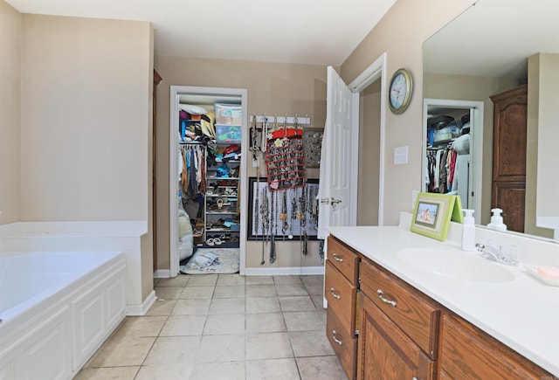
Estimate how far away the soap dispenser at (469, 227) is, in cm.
124.5
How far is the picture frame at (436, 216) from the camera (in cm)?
151.3
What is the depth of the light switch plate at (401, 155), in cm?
196.9
